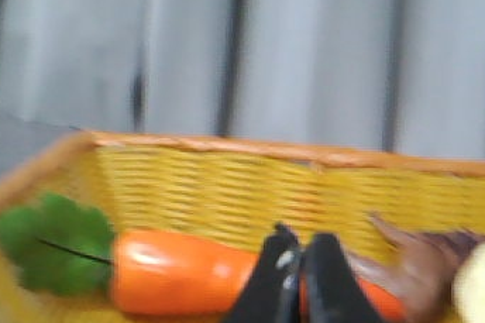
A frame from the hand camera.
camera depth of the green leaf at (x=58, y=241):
33.2cm
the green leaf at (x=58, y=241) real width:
5.0cm
